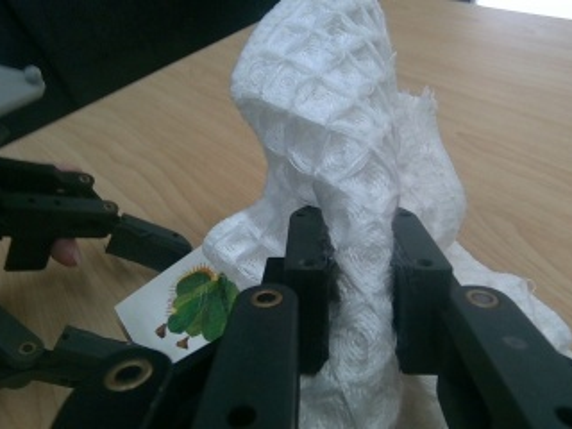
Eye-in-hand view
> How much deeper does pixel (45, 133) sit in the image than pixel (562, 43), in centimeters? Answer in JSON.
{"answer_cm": 7.4}
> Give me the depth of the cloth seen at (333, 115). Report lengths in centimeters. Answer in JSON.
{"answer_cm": 9.0}
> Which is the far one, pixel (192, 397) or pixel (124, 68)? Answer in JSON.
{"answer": "pixel (124, 68)"}
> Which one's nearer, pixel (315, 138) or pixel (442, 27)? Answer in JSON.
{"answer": "pixel (315, 138)"}
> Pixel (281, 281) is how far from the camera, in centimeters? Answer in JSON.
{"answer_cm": 7.9}
